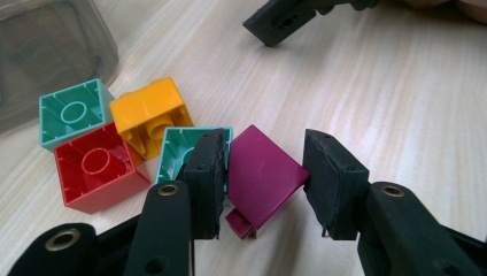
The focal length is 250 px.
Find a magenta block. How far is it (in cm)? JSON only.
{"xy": [261, 175], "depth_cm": 9.0}
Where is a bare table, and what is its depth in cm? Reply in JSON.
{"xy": [402, 104], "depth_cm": 14.5}
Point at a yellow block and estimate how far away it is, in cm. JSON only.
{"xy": [151, 115], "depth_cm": 11.2}
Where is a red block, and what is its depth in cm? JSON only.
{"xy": [98, 169], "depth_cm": 11.9}
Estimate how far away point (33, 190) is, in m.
0.132
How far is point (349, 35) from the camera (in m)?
0.173
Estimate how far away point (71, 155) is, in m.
0.121
